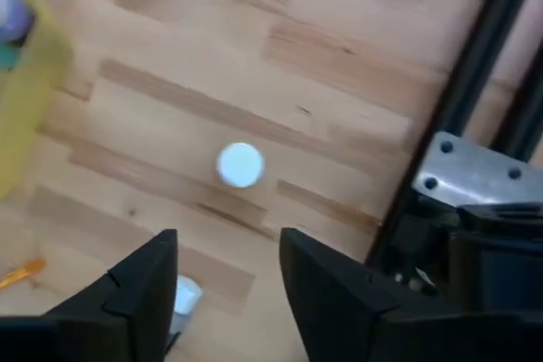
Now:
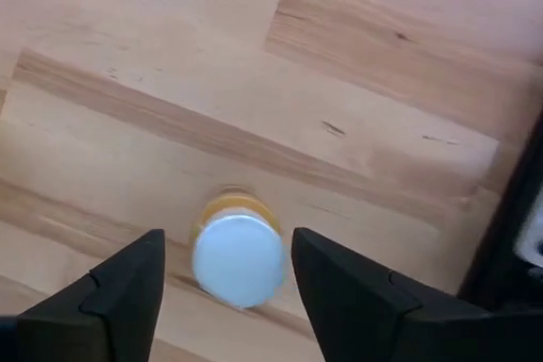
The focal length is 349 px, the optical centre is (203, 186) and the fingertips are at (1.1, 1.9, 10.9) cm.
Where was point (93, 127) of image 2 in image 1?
[149, 107]
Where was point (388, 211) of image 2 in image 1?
[338, 163]
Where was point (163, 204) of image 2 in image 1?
[192, 157]
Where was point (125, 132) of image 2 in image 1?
[170, 111]
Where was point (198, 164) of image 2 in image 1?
[216, 132]
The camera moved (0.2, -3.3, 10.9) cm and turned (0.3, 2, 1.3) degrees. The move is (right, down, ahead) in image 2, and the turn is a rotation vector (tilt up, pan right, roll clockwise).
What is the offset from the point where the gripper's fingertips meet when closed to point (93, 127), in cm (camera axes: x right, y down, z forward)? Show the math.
In image 1: (149, 107)
Lens distortion: small
Without the rotation = (149, 107) rotated by (-0.3, -2, -1.3) degrees = (135, 110)
Disparity in x = 135 - 93 = 42 px
Pixels from centre = 135 - 203 = -68 px
Depth = (focal length * move right - pixels from centre * move ahead) / disparity = (349 * 0.2 - (-68) * 10.9) / 42 = (69.8 - (-741.2)) / 42 = 811 / 42 = 19.3 cm
Right of the camera = (x - centre x) * depth / focal length = (93 - 203) * 19.3 / 349 = -6.1 cm
Down from the camera = (y - centre y) * depth / focal length = (127 - 186) * 19.3 / 349 = -3.3 cm
Offset = (right, down, depth) - fingertips = (-6.1, -3.3, 19.3) - (1.1, 1.9, 10.9) = (-7.2, -5.2, 8.4) cm
Would closing now pinch that exact spot? no
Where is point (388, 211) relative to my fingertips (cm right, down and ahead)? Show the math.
In image 1: (338, 163)
Lens distortion: small
Without the rotation = (338, 163) rotated by (-0.3, -2, -1.3) degrees = (324, 162)
Disparity in x = 324 - 388 = -64 px
Pixels from centre = 324 - 203 = 121 px
Depth = (focal length * move right - pixels from centre * move ahead) / disparity = (349 * 0.2 - 121 * 10.9) / (-64) = (69.8 - 1318.9) / (-64) = -1249.1 / (-64) = 19.5 cm
Right of the camera = (x - centre x) * depth / focal length = (388 - 203) * 19.5 / 349 = 10.3 cm
Down from the camera = (y - centre y) * depth / focal length = (211 - 186) * 19.5 / 349 = 1.4 cm
Offset = (right, down, depth) - fingertips = (10.3, 1.4, 19.5) - (1.1, 1.9, 10.9) = (9.2, -0.5, 8.6) cm
Would closing now pinch that exact spot? no
